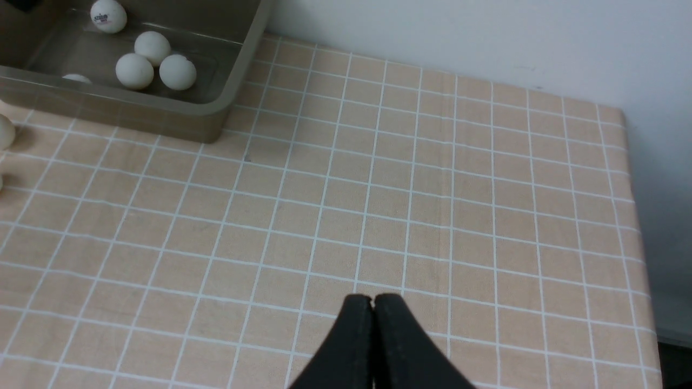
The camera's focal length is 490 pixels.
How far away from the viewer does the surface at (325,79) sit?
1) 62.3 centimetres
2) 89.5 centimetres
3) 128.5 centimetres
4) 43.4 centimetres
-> 1) 62.3 centimetres
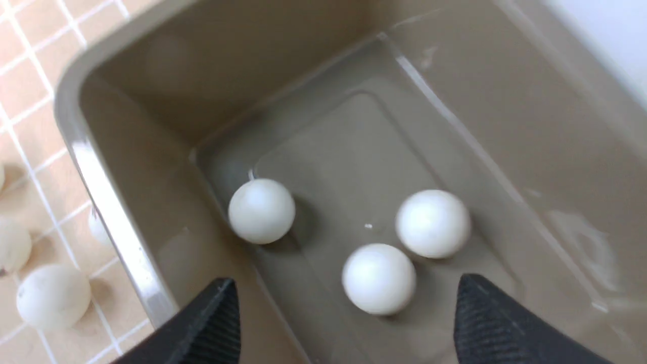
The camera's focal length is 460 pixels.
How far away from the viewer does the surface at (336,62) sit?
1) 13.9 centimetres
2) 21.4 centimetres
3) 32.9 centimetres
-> 3) 32.9 centimetres
